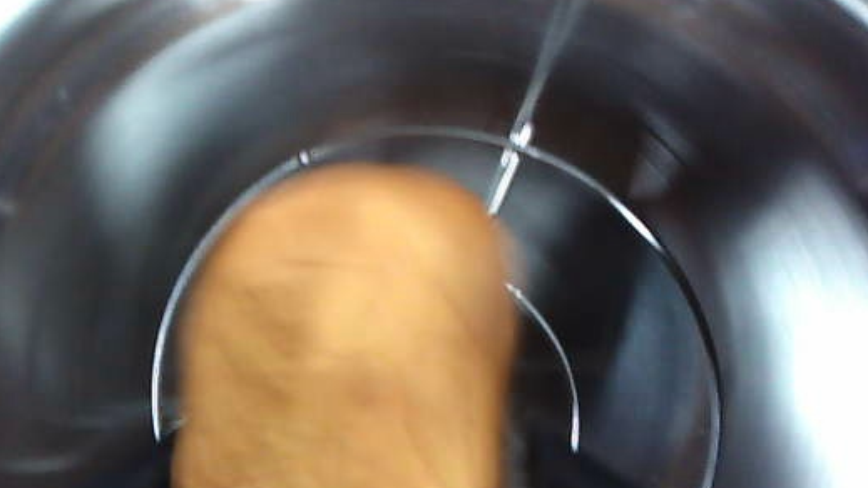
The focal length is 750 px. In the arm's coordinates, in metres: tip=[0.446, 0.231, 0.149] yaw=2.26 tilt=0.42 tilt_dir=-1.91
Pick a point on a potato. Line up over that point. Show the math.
Potato: at (335, 423)
Spot straight below the gripper: (358, 451)
Offset right in the picture ≈ 0.004 m
Offset up in the picture ≈ 0.011 m
Picture right, in the arm's axes = (cos(yaw), sin(yaw)) = (cos(2.26), sin(2.26)) = (-0.636, 0.772)
Picture up, in the arm's axes = (-sin(yaw), cos(yaw)) = (-0.772, -0.636)
Move = offset right × picture right + offset up × picture up = 0.004 × (-0.636, 0.772) + 0.011 × (-0.772, -0.636) = (-0.011, -0.004) m
New position = tip + move = (0.446, 0.231) + (-0.011, -0.004) = (0.435, 0.227) m
Distance to move = √((-0.011)² + (-0.004)²) = 0.012 m
Lined up before the move (within 0.02 m)? 0.012 < 0.02, so yes
